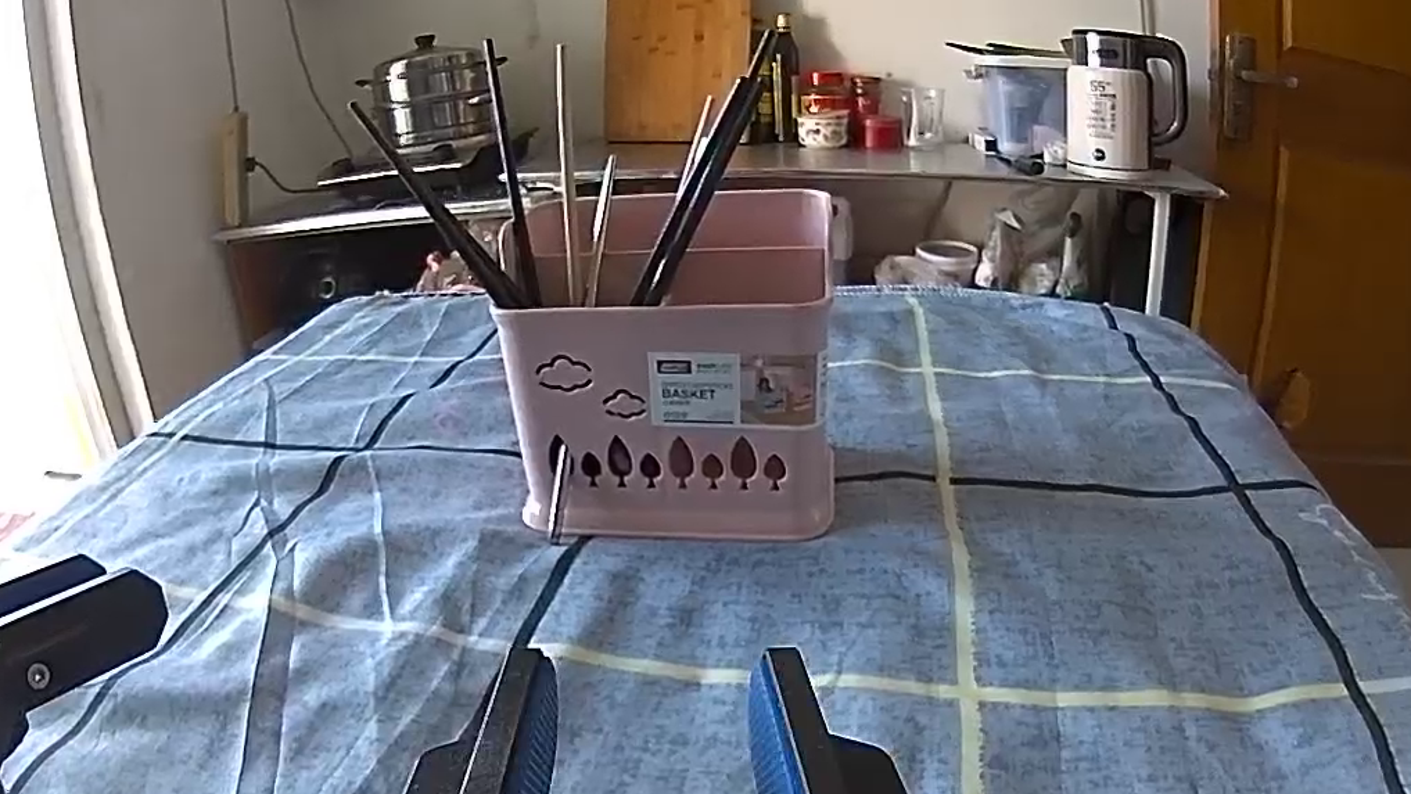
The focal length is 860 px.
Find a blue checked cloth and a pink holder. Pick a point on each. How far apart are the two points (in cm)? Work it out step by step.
Blue checked cloth: pixel (1102, 617), depth ~ 29.8 cm
Pink holder: pixel (686, 410), depth ~ 36.7 cm
Gap across the image ~ 18.2 cm
Depth gap = 36.7 - 29.8 = 6.9 cm
Total distance = sqrt(gap across the image**2 + depth gap**2) = sqrt(18.2**2 + 6.9**2) = 19.5 cm
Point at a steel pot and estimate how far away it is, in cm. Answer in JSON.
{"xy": [431, 90], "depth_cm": 147.8}
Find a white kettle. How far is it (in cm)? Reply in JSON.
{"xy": [1109, 65], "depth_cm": 107.4}
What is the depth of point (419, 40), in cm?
148.6
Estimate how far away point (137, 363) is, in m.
1.402
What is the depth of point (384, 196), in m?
1.478
